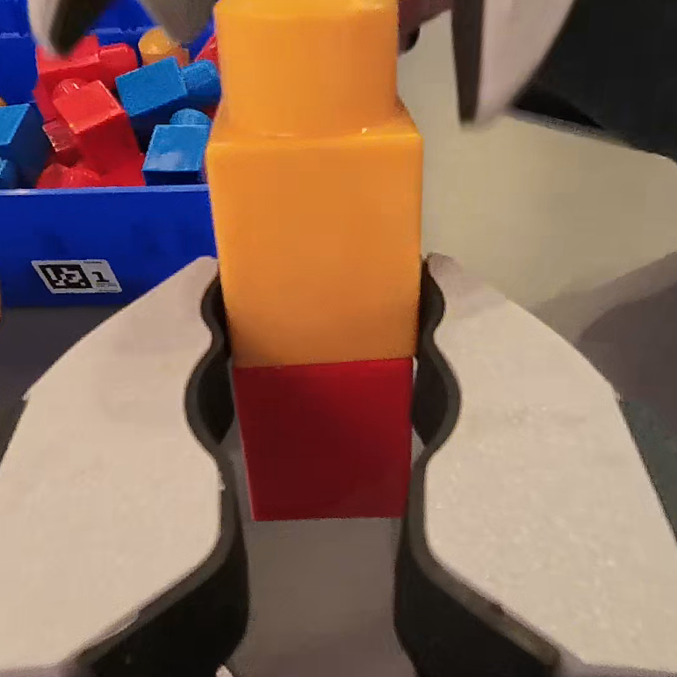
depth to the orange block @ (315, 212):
10.4 cm.
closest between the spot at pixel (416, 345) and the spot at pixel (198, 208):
The spot at pixel (416, 345).
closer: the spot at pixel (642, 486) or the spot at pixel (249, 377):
The spot at pixel (642, 486).
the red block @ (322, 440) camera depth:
12.9 cm.
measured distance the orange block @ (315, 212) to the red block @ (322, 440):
4.5 cm.
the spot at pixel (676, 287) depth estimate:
39.3 cm.
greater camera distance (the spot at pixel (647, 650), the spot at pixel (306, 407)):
The spot at pixel (306, 407).
